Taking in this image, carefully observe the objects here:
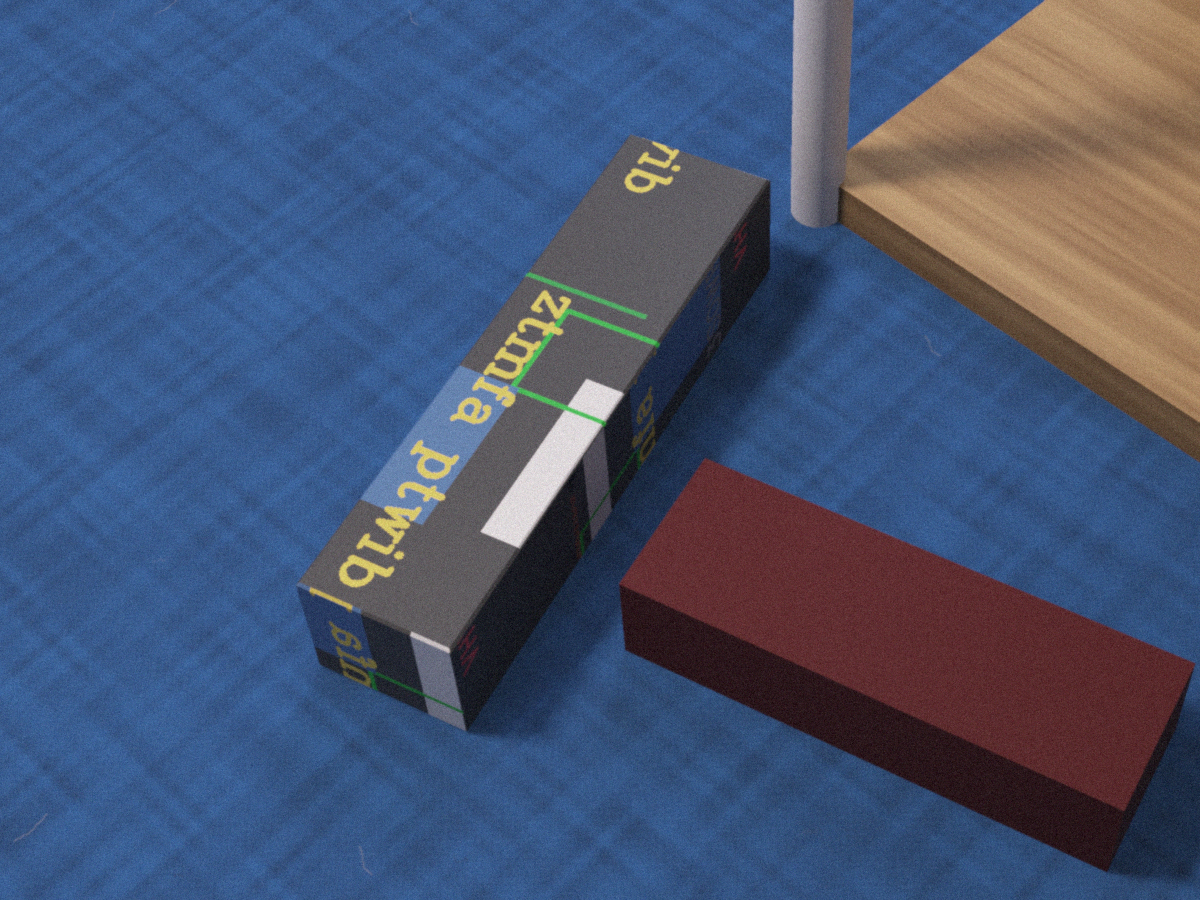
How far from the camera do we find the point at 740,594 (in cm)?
52.5

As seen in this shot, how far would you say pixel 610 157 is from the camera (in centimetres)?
66.6

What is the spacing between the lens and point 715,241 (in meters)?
0.588

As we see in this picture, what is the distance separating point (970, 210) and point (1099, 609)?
13.3 cm

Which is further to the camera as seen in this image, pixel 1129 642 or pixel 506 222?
pixel 506 222

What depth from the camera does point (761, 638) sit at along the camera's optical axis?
517 millimetres

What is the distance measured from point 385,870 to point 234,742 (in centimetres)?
5.5

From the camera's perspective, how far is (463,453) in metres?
0.548

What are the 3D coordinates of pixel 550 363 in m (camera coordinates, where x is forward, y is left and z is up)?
(0.565, 0.013, 0.023)

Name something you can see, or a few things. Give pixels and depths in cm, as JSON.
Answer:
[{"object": "block", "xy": [906, 660], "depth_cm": 51.1}]

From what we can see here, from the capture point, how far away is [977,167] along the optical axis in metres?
0.632

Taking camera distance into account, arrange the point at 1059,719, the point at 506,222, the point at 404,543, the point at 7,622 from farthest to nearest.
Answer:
the point at 506,222, the point at 7,622, the point at 404,543, the point at 1059,719

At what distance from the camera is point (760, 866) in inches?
20.20

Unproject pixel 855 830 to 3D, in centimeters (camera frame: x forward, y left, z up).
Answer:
(51.8, -6.2, -9.3)

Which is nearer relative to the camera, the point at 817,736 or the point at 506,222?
the point at 817,736

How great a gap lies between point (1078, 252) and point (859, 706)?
6.72 inches

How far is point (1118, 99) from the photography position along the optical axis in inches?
25.46

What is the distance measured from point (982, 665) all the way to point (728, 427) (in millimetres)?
119
